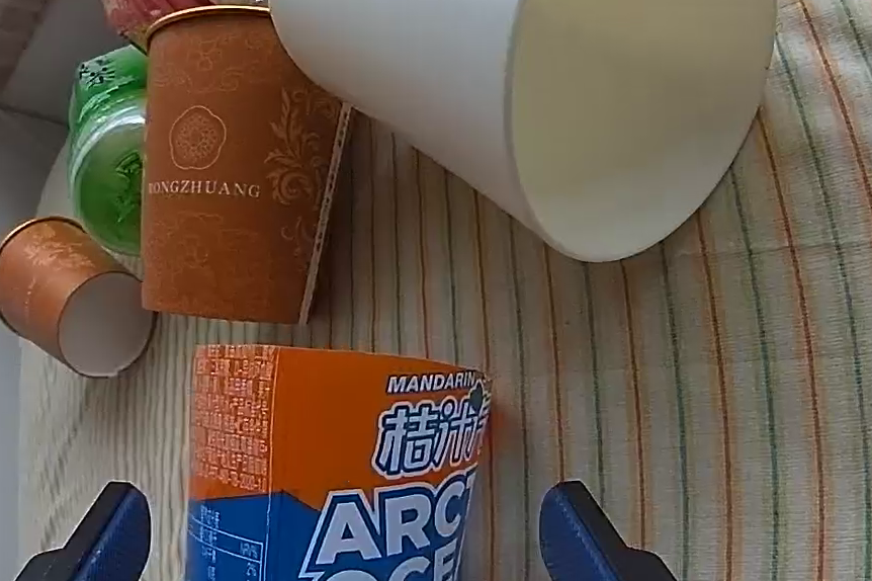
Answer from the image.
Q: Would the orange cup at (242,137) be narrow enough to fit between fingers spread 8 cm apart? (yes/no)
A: yes
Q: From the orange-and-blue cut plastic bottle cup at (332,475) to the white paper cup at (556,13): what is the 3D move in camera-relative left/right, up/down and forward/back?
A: right 2.8 cm, up 6.2 cm and back 3.3 cm
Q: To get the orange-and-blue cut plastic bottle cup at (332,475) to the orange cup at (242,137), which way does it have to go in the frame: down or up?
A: up
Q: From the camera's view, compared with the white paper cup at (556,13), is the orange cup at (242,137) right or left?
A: left
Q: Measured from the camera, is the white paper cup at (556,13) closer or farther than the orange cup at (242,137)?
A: closer
